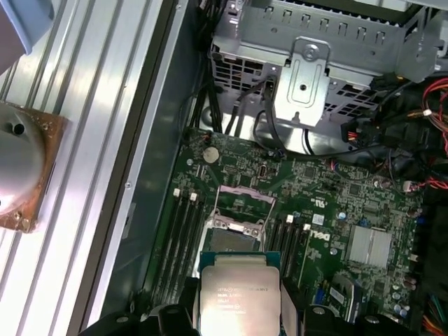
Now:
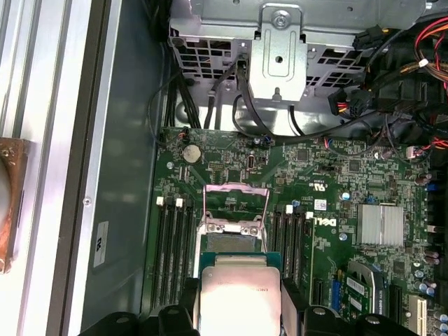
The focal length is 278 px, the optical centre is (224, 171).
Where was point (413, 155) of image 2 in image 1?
[409, 189]
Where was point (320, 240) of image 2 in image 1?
[313, 251]
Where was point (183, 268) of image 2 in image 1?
[187, 255]
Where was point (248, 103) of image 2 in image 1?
[270, 121]
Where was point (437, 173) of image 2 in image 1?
[427, 209]
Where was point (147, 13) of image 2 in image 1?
[195, 28]
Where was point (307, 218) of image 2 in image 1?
[304, 229]
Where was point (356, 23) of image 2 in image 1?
[376, 66]
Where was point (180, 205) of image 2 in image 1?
[193, 199]
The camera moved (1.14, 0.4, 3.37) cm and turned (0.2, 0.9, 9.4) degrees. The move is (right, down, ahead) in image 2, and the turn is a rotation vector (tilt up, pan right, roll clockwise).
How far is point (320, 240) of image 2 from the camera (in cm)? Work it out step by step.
Same point in image 1: (313, 251)
Lens distortion: small
With the camera's turn undone = (313, 251) rotated by (-0.2, -0.9, -9.4) degrees = (320, 236)
Parallax in y = 236 − 240 = -4 px, too small to triangulate
Depth by eye ≈ 29.9 cm
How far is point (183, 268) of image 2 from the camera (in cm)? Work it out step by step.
Same point in image 1: (187, 255)
Lens distortion: small
With the camera's turn undone = (187, 255) rotated by (-0.2, -0.9, -9.4) degrees = (197, 262)
Parallax in x = 197 − 183 = 14 px
Pixels from centre = 197 − 224 = -27 px
Depth = (focal length × move right − pixels from centre × move ahead) / parallax = (278 × 1.14 − (-27) × 3.37) / 14 = (316.92 − (-90.99)) / 14 = 407.91 / 14 = 29.1 cm
